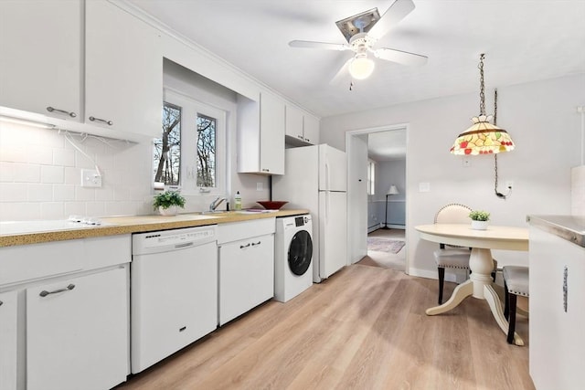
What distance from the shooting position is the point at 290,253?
103 inches

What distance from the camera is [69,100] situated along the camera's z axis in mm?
1387

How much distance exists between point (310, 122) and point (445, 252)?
2472 mm

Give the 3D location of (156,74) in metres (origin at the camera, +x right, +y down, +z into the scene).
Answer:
(-0.95, -0.84, 1.81)

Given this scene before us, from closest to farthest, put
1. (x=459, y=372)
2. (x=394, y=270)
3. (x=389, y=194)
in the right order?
(x=459, y=372)
(x=394, y=270)
(x=389, y=194)

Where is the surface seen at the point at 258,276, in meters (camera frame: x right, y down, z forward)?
(-0.31, 0.73, 2.31)

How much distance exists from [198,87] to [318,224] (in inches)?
77.1

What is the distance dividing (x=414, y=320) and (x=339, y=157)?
2073 millimetres

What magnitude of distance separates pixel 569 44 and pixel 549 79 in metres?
0.79

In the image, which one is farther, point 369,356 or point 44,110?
point 369,356

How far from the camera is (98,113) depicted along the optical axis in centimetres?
150

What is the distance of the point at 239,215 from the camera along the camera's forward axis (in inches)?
87.5

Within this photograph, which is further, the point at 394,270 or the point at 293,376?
the point at 394,270

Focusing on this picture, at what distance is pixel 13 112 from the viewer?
1.31 meters

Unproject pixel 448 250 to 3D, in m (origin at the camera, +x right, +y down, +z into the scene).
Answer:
(1.56, 0.56, 2.59)

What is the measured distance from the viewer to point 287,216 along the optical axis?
8.71ft

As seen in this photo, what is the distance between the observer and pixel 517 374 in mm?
1505

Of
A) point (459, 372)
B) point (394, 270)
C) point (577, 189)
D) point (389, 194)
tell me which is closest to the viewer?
point (459, 372)

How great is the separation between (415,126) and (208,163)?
2.68 metres

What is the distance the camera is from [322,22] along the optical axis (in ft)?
6.14

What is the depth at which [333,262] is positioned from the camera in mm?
3328

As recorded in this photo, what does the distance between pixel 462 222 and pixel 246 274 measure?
2.43m
